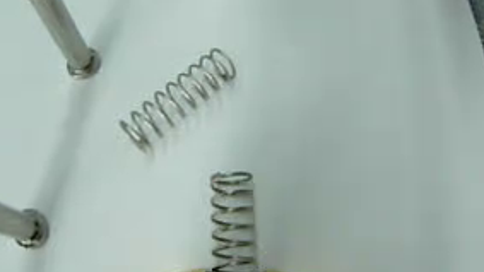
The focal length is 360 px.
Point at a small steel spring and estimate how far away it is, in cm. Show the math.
Location: (233, 189)
Edge pixels: (215, 243), (256, 242)
Size in pixels = √((256 - 215)² + (243 - 242)²) = 41 px
Actual size ≈ 1.5 cm
Distance from the camera = focal length × actual size / size in pixels = 360 × 1.5 / 41 = 13.2 cm
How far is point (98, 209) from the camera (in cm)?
13.3
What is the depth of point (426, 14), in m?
0.177
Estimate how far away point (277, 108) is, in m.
0.152
